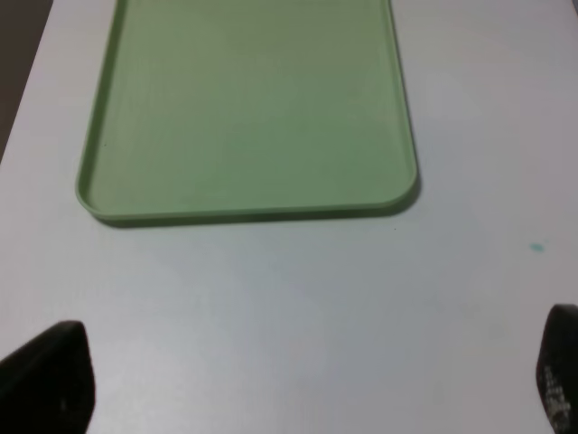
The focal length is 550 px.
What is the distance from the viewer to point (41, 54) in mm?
534

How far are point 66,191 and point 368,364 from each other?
0.895 feet

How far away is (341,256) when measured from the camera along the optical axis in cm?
40.3

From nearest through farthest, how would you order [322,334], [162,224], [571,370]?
[571,370], [322,334], [162,224]

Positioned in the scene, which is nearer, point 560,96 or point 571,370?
point 571,370

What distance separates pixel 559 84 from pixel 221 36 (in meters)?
0.310

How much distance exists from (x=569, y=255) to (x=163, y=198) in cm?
30.4

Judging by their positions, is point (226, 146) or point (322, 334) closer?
point (322, 334)

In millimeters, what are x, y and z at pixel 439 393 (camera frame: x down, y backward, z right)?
(113, -349, 95)

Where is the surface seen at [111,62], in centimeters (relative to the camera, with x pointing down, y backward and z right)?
(-14.2, -51.9, -16.5)

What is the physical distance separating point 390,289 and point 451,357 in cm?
5.9

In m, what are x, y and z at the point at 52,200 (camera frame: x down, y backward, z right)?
(-0.011, -0.442, -0.188)

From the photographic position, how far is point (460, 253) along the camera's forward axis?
400 millimetres

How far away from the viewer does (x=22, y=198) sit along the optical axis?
444 millimetres

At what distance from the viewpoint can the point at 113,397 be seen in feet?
1.171

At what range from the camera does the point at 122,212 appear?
0.429 m

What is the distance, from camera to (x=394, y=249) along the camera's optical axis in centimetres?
40.4

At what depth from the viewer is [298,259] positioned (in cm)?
40.3

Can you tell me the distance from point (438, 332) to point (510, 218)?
0.110 meters

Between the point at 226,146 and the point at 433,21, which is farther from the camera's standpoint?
the point at 433,21

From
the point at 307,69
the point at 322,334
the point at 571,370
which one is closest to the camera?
the point at 571,370

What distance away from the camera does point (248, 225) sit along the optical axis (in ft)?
1.381

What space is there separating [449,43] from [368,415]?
34.7 cm
